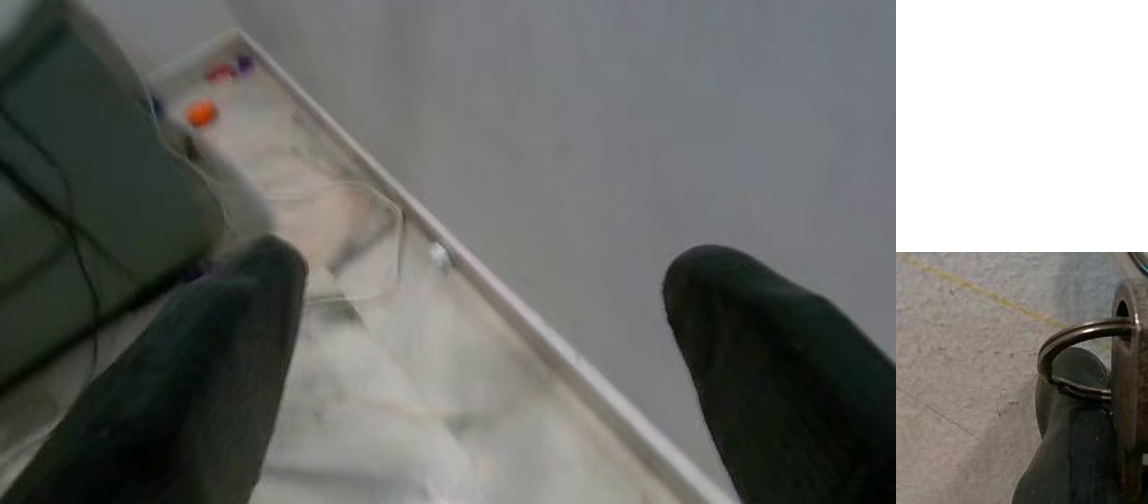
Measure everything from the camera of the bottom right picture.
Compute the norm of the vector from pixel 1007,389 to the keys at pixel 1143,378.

Around 7.4 cm

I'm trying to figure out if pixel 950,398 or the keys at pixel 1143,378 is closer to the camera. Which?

The keys at pixel 1143,378

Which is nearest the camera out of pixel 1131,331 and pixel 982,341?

Pixel 1131,331

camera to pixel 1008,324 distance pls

Around 12.0 cm

